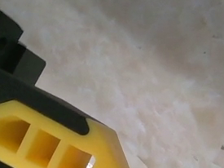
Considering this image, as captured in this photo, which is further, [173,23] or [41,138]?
[173,23]

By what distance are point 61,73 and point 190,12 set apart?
162 mm

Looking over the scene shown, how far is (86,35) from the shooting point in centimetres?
38.7

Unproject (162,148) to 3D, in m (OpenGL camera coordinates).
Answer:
(0.055, -0.070, -0.342)

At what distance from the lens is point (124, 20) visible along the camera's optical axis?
1.233 feet

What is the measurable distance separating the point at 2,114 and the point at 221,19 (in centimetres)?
29.6

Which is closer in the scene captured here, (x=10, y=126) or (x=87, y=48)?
(x=10, y=126)

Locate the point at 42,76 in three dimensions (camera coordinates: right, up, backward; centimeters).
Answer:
(-8.3, 0.8, -39.7)

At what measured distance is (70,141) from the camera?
103mm

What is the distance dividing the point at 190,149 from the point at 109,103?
0.344 ft

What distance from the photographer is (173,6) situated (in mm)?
361

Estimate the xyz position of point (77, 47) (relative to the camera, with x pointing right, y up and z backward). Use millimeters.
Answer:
(-41, 41, -389)

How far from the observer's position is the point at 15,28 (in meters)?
0.14

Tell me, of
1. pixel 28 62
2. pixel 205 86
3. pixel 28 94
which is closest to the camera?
pixel 28 94

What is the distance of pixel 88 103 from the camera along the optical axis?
0.38 m

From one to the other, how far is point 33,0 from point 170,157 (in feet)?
0.82

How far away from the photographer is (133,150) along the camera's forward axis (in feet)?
1.15

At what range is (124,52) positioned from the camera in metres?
0.37

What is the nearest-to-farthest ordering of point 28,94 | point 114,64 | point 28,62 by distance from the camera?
1. point 28,94
2. point 28,62
3. point 114,64

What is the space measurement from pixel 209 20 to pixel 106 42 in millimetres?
116

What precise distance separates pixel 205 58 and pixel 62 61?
0.538 ft

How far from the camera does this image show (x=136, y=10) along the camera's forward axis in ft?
1.23

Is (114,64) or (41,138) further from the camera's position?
(114,64)
